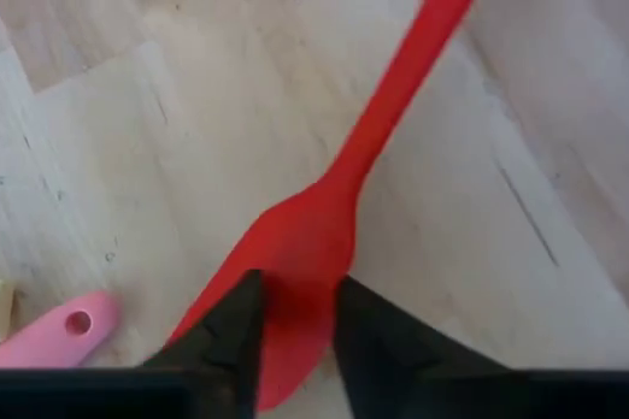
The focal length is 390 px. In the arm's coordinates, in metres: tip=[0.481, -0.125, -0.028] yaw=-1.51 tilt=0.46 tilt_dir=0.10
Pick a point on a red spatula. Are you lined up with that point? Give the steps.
Red spatula: at (313, 246)
Where the gripper would land: (297, 287)
Offset right in the image ~ 0.005 m
Offset up in the image ~ 0.012 m
Image right, in the arm's axes = (cos(yaw), sin(yaw)) = (cos(-1.51), sin(-1.51)) = (0.061, -0.998)
Image up, in the arm's axes = (-sin(yaw), cos(yaw)) = (0.998, 0.061)
Move = offset right * image right + offset up * image up = 0.005 * (0.061, -0.998) + 0.012 * (0.998, 0.061) = (0.012, -0.004) m
Target = tip + move = (0.481, -0.125) + (0.012, -0.004) = (0.493, -0.129) m
Distance to move = sqrt(0.012**2 + (-0.004)**2) = 0.013 m
Lined up (within 0.02 m)? 0.013 < 0.02, so yes
